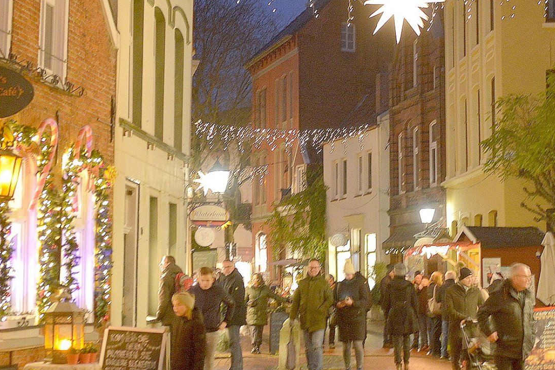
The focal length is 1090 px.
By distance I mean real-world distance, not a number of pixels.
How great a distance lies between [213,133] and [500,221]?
10.0 m

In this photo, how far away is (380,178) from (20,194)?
31.7 meters

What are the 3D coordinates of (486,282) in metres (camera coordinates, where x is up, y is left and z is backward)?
(-2.11, -4.52, -23.39)

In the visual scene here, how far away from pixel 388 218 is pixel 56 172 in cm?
3076

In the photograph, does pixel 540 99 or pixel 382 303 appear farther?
pixel 540 99

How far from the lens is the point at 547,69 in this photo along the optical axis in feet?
96.0

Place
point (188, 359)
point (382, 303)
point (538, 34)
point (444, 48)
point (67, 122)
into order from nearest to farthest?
point (188, 359)
point (67, 122)
point (382, 303)
point (538, 34)
point (444, 48)

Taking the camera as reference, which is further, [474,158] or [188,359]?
[474,158]

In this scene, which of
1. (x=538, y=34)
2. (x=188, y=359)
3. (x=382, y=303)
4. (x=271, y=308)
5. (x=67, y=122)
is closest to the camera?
(x=188, y=359)

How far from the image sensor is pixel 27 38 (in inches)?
490

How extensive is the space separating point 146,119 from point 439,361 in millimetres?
7112

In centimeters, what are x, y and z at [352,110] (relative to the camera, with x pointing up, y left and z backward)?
(373, -373, -5424)

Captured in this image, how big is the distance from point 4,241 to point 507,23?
20.8m

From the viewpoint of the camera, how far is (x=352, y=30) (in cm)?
5443

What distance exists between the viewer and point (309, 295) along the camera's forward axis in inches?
664

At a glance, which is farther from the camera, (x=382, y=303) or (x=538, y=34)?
(x=538, y=34)

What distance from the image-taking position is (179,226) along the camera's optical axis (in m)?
22.3

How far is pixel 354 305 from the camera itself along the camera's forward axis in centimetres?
1695

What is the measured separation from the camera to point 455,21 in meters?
35.8

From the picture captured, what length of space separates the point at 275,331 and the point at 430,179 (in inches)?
700

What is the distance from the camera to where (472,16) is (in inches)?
1316

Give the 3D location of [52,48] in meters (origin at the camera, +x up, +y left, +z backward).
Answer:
(1.68, 2.77, -13.50)

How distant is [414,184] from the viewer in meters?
40.2
